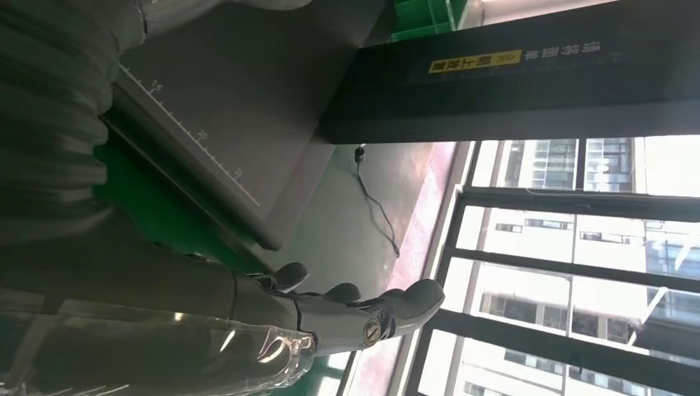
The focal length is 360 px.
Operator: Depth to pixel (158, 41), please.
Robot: About 9.0 inches.
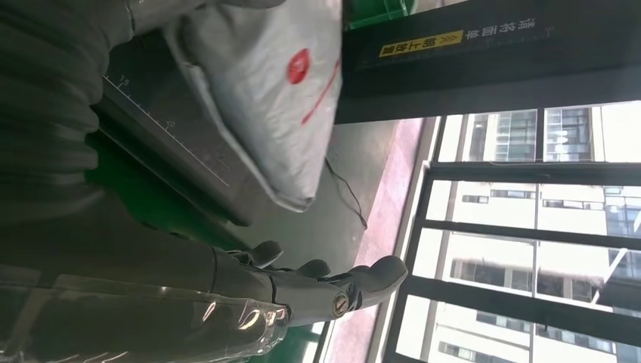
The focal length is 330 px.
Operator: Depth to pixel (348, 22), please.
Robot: About 20.0 inches.
